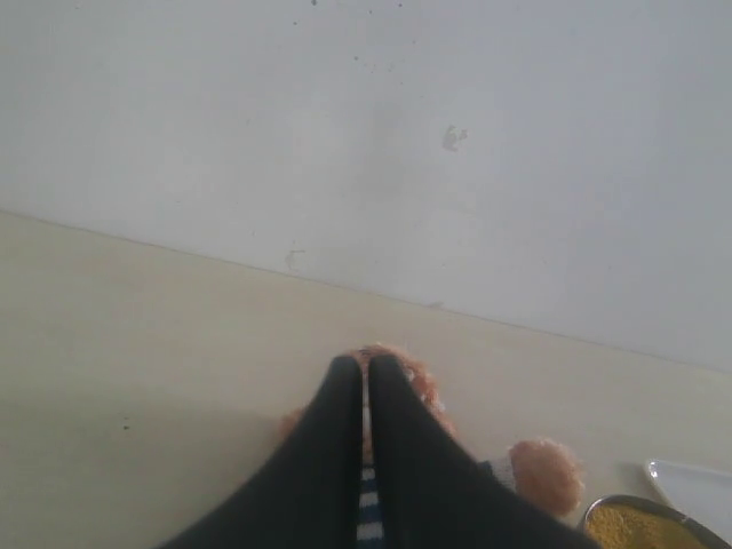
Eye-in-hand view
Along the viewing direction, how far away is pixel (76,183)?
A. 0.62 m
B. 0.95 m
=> A
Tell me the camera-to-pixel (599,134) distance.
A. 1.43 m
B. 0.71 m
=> B
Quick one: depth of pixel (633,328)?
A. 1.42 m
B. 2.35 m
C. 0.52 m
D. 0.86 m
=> D
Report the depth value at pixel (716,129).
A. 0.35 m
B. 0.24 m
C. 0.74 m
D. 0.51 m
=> C
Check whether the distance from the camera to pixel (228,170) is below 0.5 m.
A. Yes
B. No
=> B
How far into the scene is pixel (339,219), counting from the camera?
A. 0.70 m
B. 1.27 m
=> A
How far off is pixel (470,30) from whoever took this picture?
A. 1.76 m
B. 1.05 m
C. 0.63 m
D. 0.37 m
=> C
